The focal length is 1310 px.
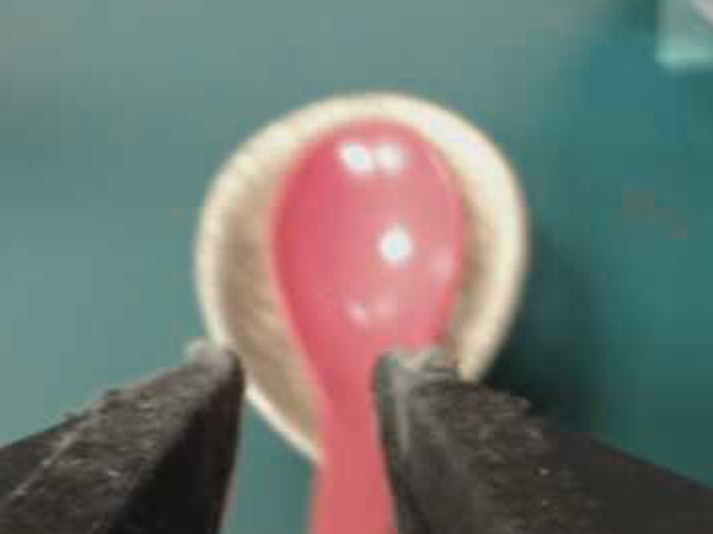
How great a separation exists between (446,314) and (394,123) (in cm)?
4.1

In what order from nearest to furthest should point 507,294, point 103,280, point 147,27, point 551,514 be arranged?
point 551,514
point 507,294
point 103,280
point 147,27

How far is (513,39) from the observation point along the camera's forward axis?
33.4 centimetres

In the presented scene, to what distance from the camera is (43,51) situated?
1.178ft

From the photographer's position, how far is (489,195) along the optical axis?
10.02 inches

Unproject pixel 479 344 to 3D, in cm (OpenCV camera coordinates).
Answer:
(2.2, 1.4, 23.0)

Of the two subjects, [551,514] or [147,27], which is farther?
[147,27]

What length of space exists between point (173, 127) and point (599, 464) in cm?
23.6

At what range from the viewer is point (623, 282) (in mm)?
274

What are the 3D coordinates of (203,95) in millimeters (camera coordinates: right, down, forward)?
(-39, -44, 336)

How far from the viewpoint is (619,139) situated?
11.96 inches

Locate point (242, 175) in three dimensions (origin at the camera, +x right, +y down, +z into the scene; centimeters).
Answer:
(-2.3, -1.9, 26.8)

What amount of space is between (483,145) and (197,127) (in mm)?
92

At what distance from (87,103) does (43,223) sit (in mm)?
45

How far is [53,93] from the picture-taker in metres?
0.346

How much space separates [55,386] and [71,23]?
132 mm

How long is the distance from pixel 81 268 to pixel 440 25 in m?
0.115

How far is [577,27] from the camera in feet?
1.096

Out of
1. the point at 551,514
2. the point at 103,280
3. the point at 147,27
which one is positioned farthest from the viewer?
the point at 147,27

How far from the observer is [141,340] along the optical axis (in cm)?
28.0

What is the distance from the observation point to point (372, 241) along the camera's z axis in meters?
0.250

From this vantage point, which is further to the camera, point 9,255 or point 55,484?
point 9,255

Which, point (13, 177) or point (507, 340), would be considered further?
point (13, 177)
